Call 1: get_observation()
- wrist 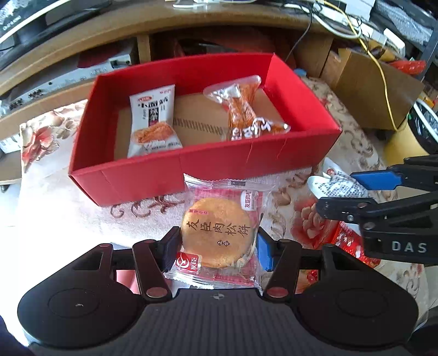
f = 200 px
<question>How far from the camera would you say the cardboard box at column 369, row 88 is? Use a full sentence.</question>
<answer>Along the camera's viewing axis, the cardboard box at column 369, row 88 is 372 mm out.</answer>
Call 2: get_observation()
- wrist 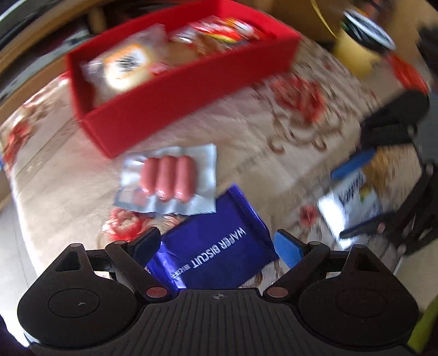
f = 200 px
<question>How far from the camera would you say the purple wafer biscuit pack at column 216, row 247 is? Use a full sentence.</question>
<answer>From where the picture was taken, the purple wafer biscuit pack at column 216, row 247 is about 159 mm away.</answer>
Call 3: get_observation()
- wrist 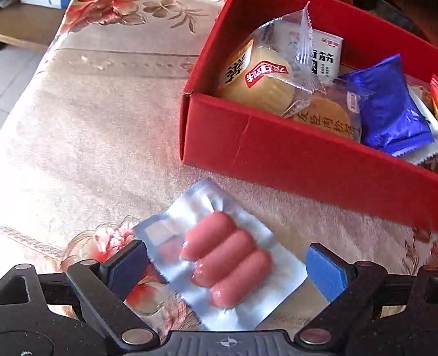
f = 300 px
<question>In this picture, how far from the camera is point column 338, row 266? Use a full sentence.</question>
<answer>Point column 338, row 266 sits 111 mm from the camera.</answer>
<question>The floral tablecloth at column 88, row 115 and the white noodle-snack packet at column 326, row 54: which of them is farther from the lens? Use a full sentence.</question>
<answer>As for the floral tablecloth at column 88, row 115 and the white noodle-snack packet at column 326, row 54, the farther away is the white noodle-snack packet.</answer>
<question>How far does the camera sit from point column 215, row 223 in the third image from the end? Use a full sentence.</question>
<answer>From the lens, point column 215, row 223 in the third image from the end is about 135 mm away.</answer>
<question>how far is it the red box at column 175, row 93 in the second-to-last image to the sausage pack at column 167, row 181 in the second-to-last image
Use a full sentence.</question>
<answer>The red box at column 175, row 93 in the second-to-last image and the sausage pack at column 167, row 181 in the second-to-last image sit about 85 mm from each other.</answer>
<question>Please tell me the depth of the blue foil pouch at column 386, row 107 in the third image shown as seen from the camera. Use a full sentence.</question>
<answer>The estimated depth of the blue foil pouch at column 386, row 107 in the third image shown from the camera is 203 mm.</answer>
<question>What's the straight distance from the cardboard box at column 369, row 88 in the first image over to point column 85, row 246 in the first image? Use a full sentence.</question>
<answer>In the real scene, the cardboard box at column 369, row 88 in the first image and point column 85, row 246 in the first image are separated by 641 mm, point to point.</answer>
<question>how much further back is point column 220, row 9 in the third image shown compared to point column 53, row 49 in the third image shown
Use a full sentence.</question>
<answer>The front-to-back separation from point column 53, row 49 in the third image shown back to point column 220, row 9 in the third image shown is 54 mm.</answer>
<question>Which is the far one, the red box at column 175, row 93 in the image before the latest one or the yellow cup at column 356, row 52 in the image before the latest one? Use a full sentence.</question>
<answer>For the red box at column 175, row 93 in the image before the latest one versus the yellow cup at column 356, row 52 in the image before the latest one, the deeper object is the yellow cup.</answer>
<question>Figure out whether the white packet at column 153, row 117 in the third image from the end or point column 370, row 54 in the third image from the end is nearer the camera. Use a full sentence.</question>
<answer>Between the white packet at column 153, row 117 in the third image from the end and point column 370, row 54 in the third image from the end, the nearer to the camera turns out to be the white packet at column 153, row 117 in the third image from the end.</answer>
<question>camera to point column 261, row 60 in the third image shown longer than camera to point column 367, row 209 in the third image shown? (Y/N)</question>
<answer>N.</answer>
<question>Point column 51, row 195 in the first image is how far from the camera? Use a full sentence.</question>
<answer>Point column 51, row 195 in the first image sits 202 mm from the camera.</answer>
